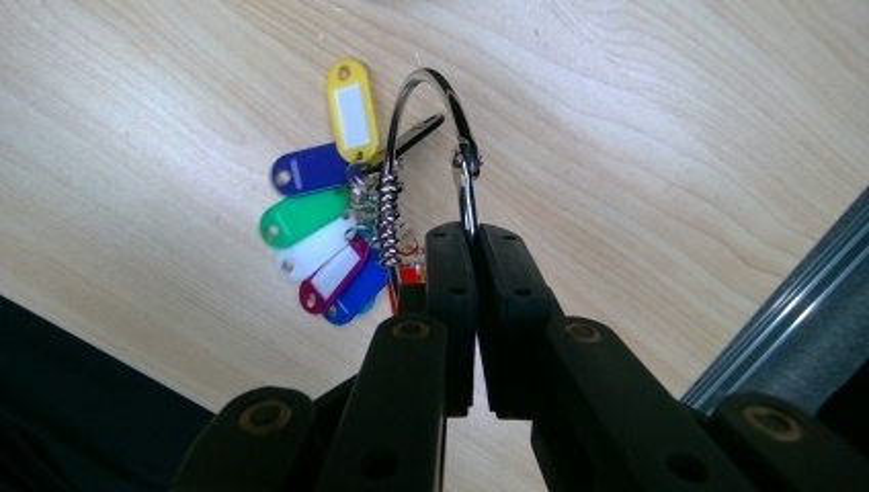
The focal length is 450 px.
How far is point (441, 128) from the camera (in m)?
0.216
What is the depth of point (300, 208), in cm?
21.5
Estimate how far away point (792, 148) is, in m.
0.229
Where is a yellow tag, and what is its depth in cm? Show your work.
Position in the image: (349, 91)
Endpoints: (342, 60), (361, 161)
Apparent span = sqrt((361 - 342)^2 + (161 - 60)^2) = 103 px
True span ≈ 4.6 cm
Distance from the camera = focal length * true span / apparent span = 450 * 4.6 / 103 = 20.1 cm
